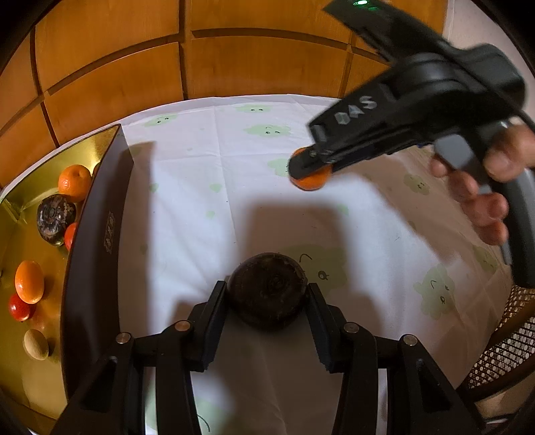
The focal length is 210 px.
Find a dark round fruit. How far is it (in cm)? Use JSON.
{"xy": [266, 289], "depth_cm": 10.4}
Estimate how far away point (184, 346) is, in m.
0.067
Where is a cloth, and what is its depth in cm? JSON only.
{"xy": [391, 251], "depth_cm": 15.5}
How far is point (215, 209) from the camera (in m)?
0.167
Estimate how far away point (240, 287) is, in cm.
10.4
